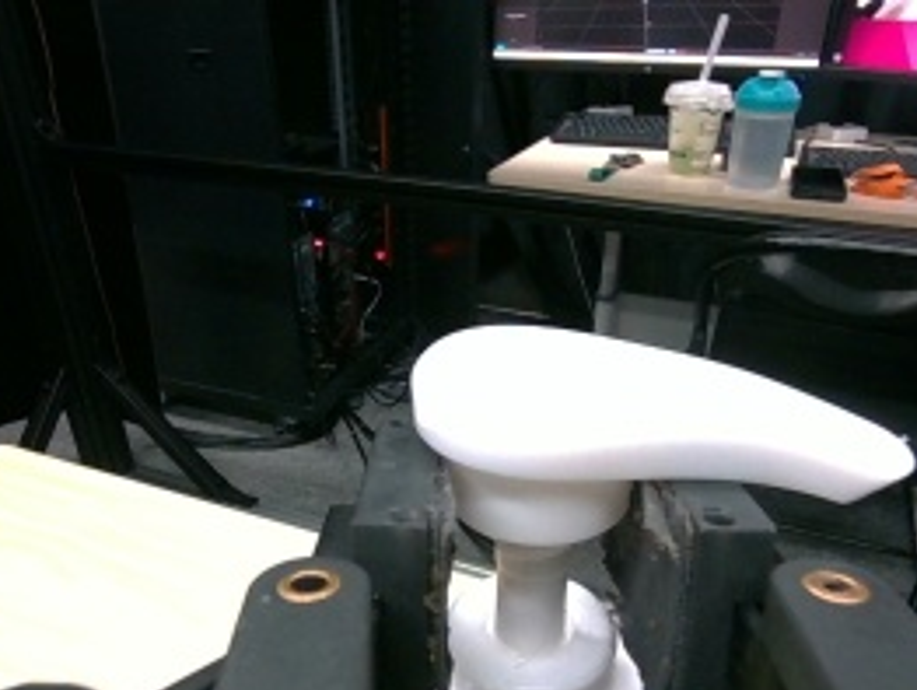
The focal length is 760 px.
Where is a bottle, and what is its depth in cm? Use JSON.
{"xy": [768, 99], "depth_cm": 105.5}
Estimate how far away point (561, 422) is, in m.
0.08
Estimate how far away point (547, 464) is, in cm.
8.3
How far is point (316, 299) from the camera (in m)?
1.92
